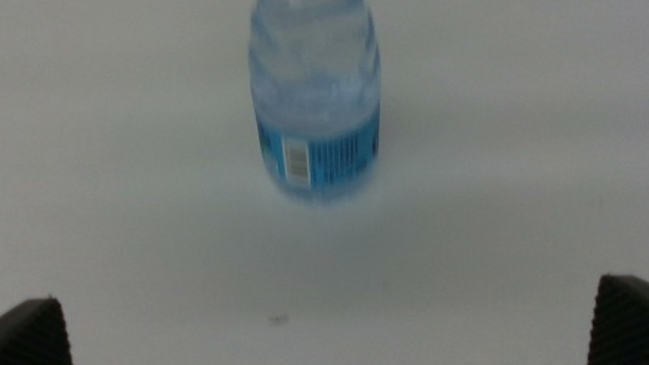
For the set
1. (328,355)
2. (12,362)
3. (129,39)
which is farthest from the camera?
(129,39)

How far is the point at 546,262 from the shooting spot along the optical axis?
0.338 m

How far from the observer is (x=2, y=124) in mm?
415

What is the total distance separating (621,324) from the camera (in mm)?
109

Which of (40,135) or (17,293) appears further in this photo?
(40,135)

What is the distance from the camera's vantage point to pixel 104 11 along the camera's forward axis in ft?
1.632

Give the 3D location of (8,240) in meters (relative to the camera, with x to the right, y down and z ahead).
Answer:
(-0.170, 0.031, 0.354)

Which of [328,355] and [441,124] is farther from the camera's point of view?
[441,124]

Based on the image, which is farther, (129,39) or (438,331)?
(129,39)

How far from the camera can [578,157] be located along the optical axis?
380 millimetres

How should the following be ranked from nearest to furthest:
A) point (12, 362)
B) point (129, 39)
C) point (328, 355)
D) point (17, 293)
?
point (12, 362) < point (328, 355) < point (17, 293) < point (129, 39)

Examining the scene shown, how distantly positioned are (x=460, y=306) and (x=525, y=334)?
3.1 cm

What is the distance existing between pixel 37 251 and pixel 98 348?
0.071 m

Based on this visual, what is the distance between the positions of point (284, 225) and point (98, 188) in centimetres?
11.2

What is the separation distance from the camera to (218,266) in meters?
0.342

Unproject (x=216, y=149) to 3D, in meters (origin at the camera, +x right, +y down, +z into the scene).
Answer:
(-0.065, -0.020, 0.399)

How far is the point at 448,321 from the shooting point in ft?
1.045

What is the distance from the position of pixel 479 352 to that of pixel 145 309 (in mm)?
160

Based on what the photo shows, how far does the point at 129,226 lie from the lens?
36.0 centimetres

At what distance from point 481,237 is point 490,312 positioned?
0.043m

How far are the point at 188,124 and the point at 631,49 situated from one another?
0.287 metres

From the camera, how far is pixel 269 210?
1.196 feet

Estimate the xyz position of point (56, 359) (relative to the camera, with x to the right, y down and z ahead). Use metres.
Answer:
(-0.046, 0.030, 0.113)
